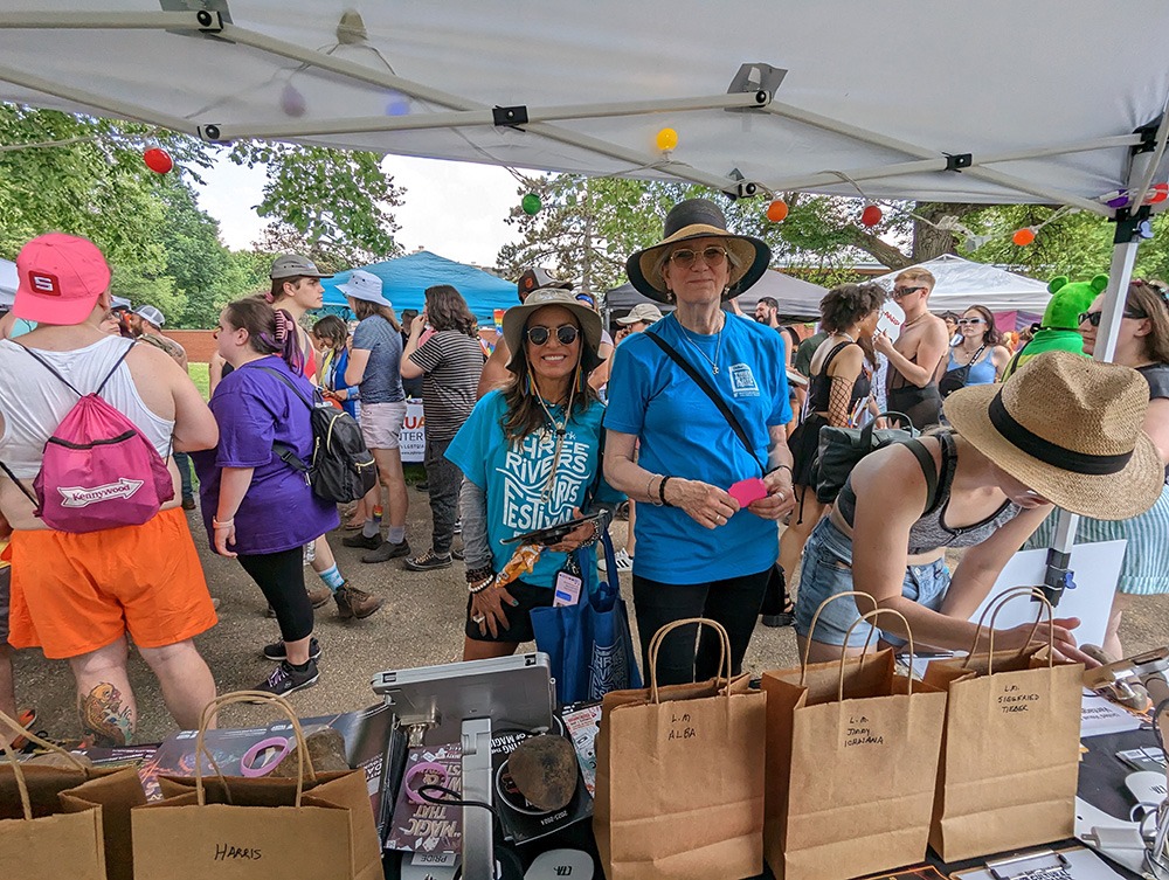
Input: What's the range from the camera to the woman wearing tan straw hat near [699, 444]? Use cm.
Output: Approximately 147.3cm.
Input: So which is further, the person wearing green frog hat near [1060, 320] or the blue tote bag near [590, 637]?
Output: The more distant is the person wearing green frog hat.
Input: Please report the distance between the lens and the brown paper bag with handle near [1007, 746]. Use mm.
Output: Roughly 914mm from the viewpoint.
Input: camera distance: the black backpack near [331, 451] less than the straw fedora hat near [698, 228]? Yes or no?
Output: no
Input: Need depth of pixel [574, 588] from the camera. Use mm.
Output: It's about 1386mm away.
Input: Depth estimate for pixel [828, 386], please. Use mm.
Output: Approximately 2641mm.
